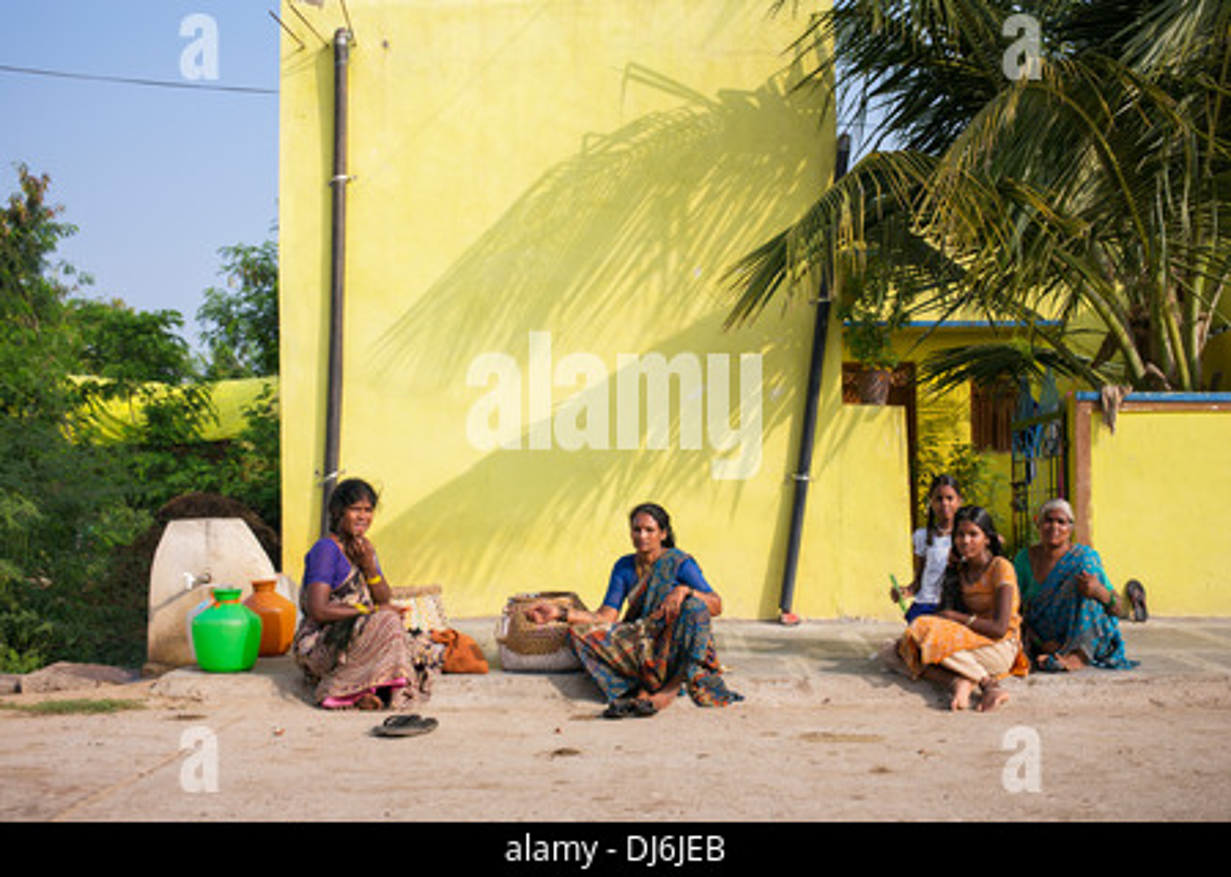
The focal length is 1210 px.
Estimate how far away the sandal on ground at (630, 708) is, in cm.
587.5
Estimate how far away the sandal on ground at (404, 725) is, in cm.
544.1
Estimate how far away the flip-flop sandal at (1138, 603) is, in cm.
684.8
